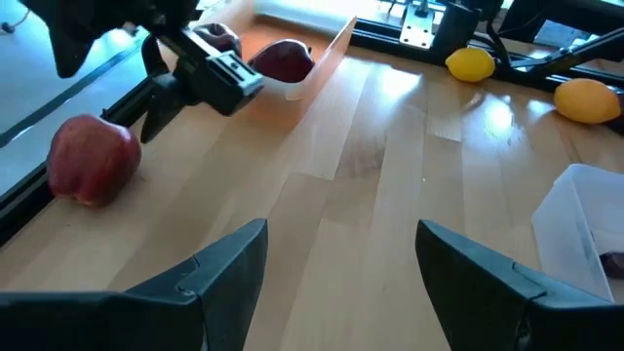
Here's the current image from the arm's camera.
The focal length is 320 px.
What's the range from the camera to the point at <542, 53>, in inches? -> Approximately 23.2 in.
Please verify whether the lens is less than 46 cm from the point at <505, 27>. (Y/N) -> N.
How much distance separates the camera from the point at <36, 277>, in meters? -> Approximately 0.242 m.
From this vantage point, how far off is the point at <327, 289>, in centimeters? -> Approximately 26.0 cm.
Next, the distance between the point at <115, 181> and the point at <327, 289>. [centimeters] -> Approximately 20.7 cm.
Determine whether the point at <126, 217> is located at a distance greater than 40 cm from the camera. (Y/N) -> N.
